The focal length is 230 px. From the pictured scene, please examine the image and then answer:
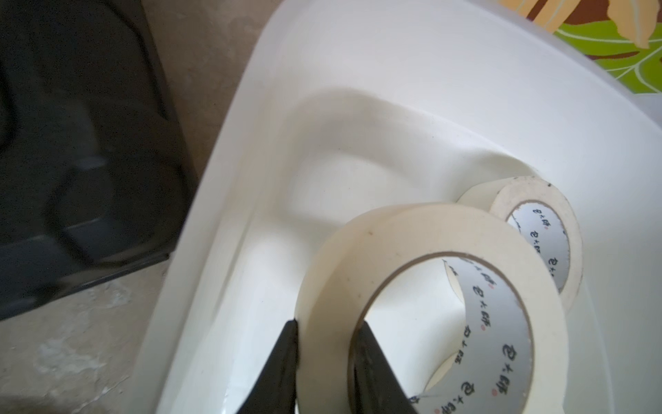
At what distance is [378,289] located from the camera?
0.274 feet

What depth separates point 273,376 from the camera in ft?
0.216

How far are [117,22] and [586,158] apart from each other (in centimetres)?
31.3

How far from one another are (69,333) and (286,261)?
0.417ft

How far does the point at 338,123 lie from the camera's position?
0.180 m

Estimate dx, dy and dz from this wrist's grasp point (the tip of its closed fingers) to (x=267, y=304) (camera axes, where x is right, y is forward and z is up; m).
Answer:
(-0.042, 0.064, -0.015)

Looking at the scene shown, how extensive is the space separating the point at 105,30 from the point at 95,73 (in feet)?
0.064

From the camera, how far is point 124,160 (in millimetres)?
83

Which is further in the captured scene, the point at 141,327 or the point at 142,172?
the point at 141,327

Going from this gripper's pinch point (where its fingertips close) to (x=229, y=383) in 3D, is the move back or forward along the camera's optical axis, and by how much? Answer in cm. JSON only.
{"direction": "forward", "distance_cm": 5.4}

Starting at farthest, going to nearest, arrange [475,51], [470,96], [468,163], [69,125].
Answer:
1. [468,163]
2. [470,96]
3. [475,51]
4. [69,125]

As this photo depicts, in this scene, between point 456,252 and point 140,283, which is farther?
point 140,283

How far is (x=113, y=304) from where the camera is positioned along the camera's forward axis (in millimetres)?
140

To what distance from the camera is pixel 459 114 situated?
18.4cm

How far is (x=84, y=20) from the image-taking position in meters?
0.085

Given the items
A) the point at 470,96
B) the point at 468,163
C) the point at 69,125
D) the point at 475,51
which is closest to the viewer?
the point at 69,125

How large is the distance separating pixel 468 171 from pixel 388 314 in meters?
0.140

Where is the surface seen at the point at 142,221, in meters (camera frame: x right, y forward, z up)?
(-0.070, 0.087, -0.006)

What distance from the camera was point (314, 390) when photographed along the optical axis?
0.247 ft

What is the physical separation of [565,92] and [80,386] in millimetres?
339

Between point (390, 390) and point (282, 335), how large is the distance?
0.133 ft

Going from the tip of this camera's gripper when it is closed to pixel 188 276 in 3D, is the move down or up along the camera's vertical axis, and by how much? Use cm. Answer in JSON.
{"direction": "up", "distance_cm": 2.9}

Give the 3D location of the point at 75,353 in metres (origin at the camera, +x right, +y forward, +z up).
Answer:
(-0.145, 0.133, -0.081)

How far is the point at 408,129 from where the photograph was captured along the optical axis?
7.71 inches

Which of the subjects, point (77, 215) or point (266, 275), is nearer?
point (77, 215)

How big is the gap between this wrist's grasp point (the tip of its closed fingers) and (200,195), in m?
0.070

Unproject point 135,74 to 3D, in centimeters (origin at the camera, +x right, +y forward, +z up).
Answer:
(-7.9, 9.5, 5.0)
